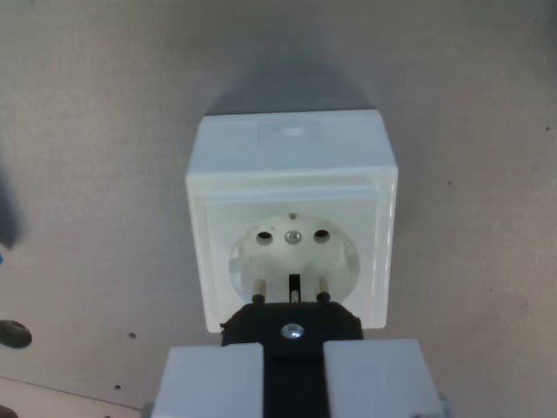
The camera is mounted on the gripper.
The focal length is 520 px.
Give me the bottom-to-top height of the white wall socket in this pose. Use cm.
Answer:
approximately 5.0 centimeters
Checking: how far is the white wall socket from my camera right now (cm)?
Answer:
approximately 14.9 centimeters
